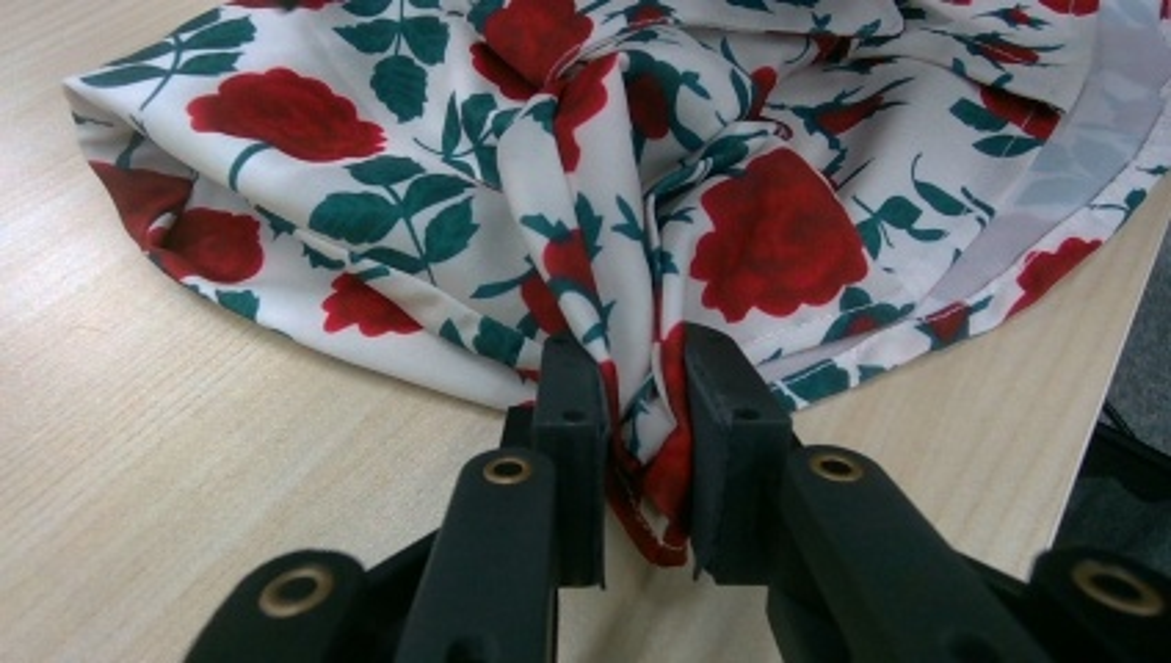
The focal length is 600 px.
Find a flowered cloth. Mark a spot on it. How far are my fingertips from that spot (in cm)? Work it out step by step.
Where the fingertips would meet: pixel (636, 372), depth ≈ 11.4 cm
Flowered cloth: pixel (446, 180), depth ≈ 11.1 cm
Forward = object depth − fingertip depth = 11.1 − 11.4 = -0.3 cm
Right of the fingertips ≈ -3.5 cm
Down from the fingertips ≈ -3.6 cm
Distance = √(forward² + right² + down²) = √((-0.3)² + (-3.5)² + (-3.6)²) = 5.0 cm
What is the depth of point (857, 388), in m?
0.101
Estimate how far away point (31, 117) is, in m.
0.177
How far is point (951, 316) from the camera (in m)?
0.110
